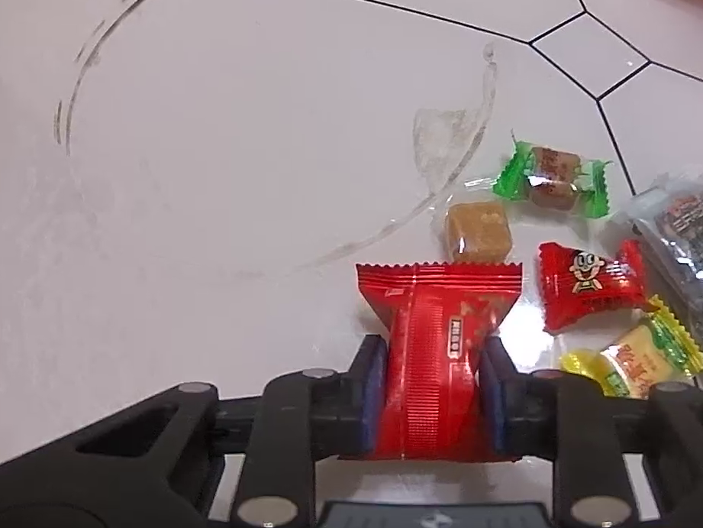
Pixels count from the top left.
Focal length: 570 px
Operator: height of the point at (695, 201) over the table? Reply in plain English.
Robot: Its height is 2.5 cm.
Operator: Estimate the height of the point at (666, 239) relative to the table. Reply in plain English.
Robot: Its height is 2.5 cm.
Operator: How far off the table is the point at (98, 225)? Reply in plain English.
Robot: It's 0.0 cm up.
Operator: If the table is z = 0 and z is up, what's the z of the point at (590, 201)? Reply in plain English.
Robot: It's 1.5 cm up.
